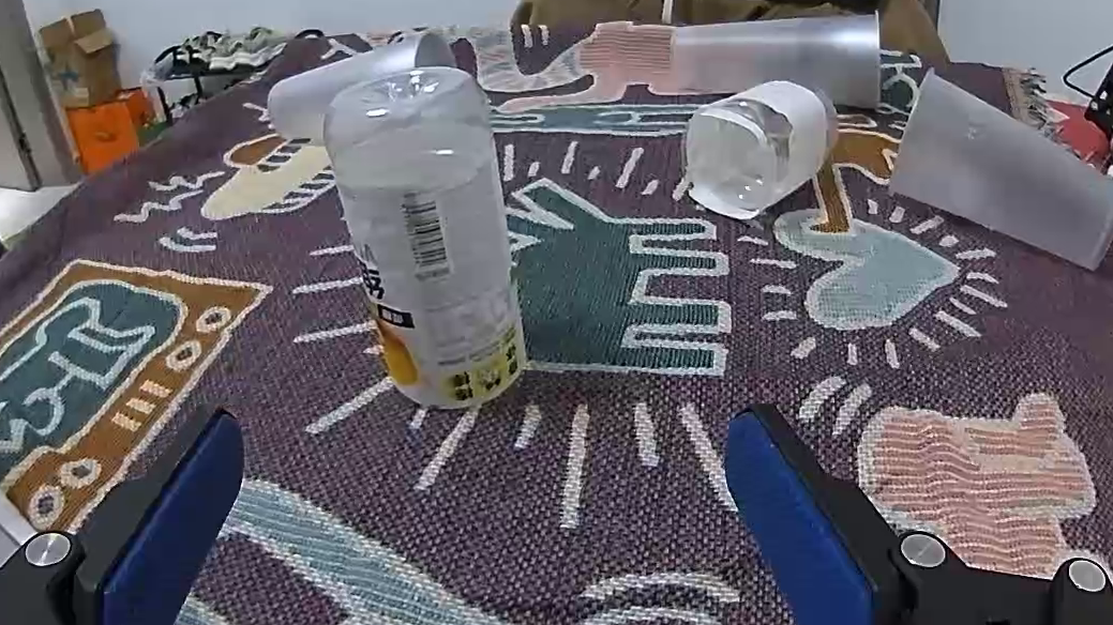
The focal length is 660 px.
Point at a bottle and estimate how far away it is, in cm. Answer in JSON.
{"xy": [407, 140], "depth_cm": 21.8}
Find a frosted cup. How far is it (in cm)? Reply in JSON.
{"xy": [979, 165], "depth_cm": 30.4}
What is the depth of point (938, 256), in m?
0.308
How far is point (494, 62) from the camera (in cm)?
63.8
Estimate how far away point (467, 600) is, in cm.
19.3
